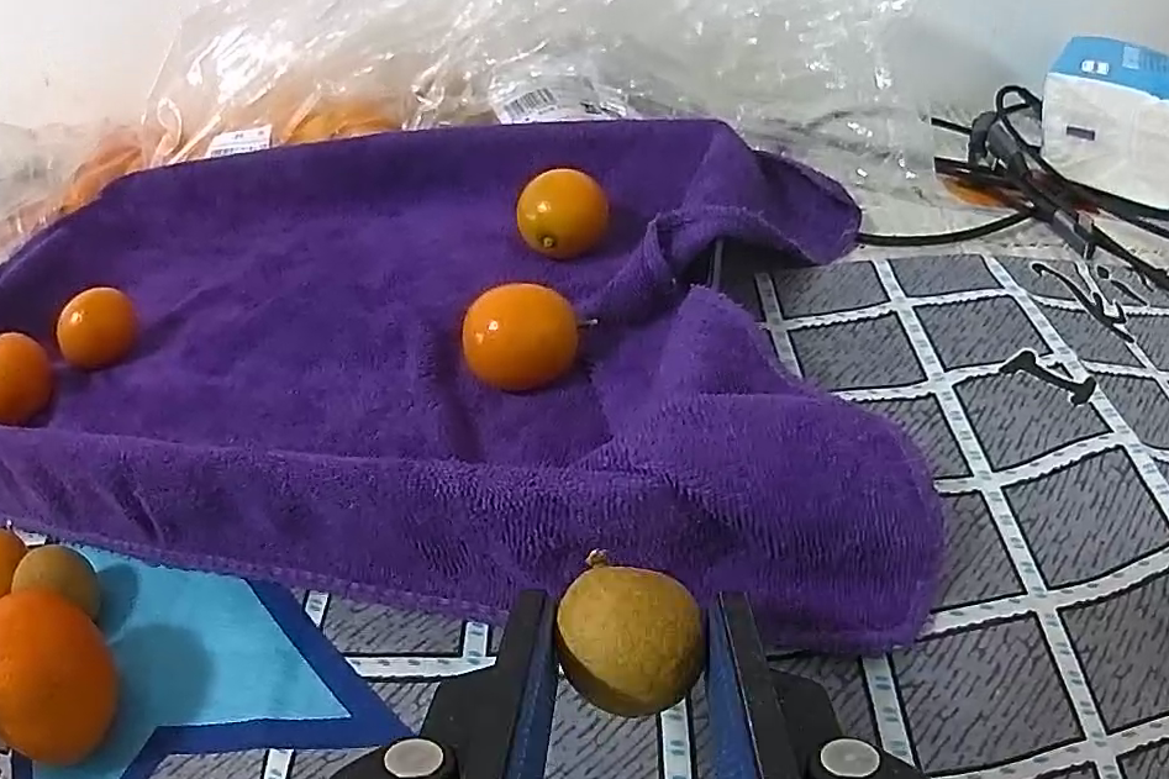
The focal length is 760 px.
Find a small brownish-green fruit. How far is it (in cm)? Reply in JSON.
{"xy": [626, 625], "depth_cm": 10.7}
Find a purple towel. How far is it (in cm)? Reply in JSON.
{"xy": [296, 424], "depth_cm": 21.5}
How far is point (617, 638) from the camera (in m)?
0.106
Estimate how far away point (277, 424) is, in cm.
21.5
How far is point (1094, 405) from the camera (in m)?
0.185
